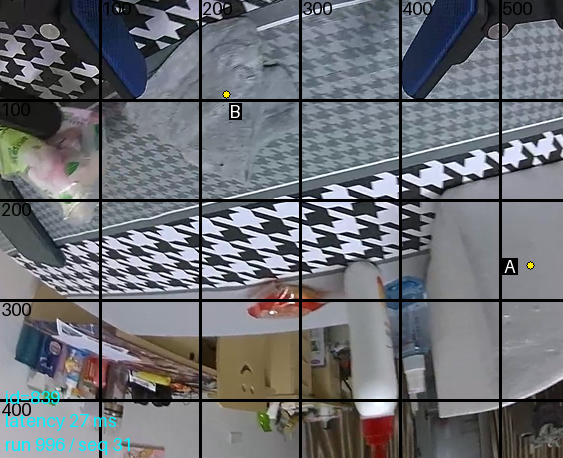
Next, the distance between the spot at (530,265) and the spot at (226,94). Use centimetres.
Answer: 20.4
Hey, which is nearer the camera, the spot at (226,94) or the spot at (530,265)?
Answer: spot at (226,94)
